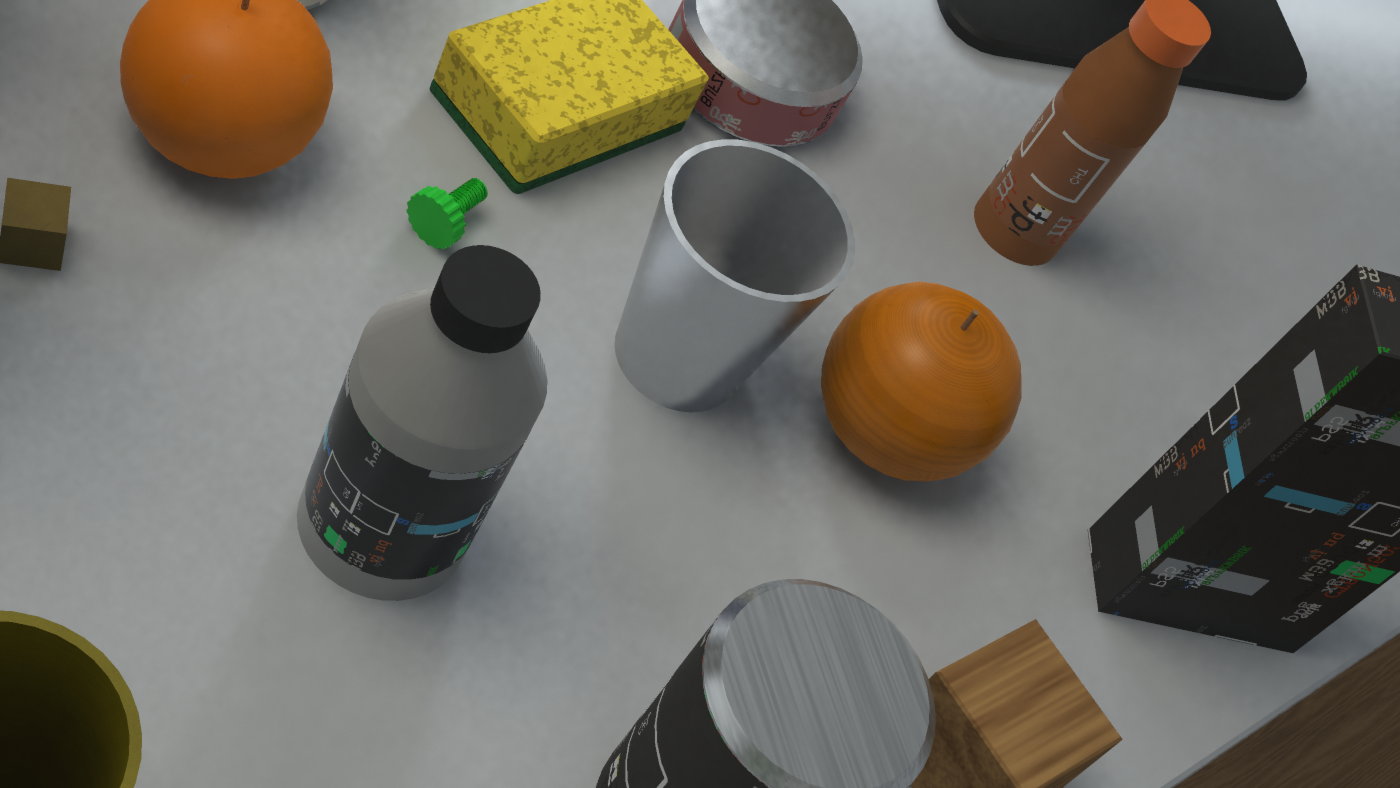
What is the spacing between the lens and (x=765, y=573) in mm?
705

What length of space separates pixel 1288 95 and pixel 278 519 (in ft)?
1.991

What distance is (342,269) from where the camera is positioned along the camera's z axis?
0.714 m

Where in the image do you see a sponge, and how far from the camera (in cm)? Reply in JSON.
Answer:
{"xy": [565, 86], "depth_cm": 76.2}

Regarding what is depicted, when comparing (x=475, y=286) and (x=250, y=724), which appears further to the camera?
(x=250, y=724)

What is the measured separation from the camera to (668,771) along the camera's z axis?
56.4 cm

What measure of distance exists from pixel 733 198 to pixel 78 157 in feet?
0.798

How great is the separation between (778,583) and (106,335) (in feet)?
0.852

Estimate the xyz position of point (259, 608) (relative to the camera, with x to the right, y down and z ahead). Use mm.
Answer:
(-145, 70, 622)

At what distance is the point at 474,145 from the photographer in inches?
30.41

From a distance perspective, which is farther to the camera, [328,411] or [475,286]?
[328,411]

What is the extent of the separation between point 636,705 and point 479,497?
0.103m

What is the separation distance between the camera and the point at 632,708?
2.138 ft

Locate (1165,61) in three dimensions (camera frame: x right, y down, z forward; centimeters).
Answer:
(18.7, -13.4, 76.3)

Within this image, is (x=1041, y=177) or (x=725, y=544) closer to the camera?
(x=725, y=544)

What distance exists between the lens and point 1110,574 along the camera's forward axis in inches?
29.50

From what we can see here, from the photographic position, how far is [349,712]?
2.011 feet

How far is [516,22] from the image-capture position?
0.773 metres
